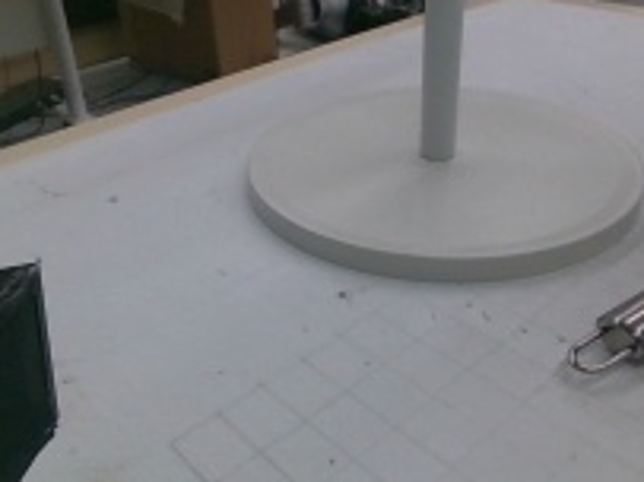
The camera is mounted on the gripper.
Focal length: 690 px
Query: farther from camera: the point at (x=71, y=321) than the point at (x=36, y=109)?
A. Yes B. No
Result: B.
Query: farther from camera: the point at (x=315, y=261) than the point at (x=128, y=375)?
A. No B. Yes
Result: B.
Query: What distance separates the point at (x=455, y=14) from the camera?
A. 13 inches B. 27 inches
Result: A.
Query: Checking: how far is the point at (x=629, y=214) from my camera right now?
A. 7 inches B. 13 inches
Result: B.
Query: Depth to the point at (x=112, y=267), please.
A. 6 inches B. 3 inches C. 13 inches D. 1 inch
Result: C.
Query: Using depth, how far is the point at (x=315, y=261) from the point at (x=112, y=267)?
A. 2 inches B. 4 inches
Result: B.
